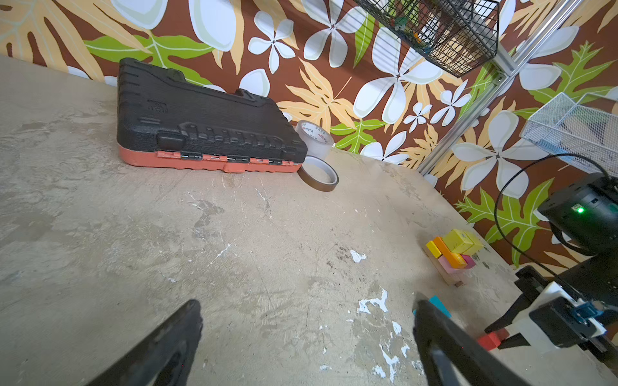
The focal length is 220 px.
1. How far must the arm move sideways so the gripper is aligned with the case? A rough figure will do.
left 150 millimetres
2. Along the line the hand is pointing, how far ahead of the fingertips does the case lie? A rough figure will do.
approx. 219 millimetres
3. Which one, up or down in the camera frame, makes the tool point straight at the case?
up
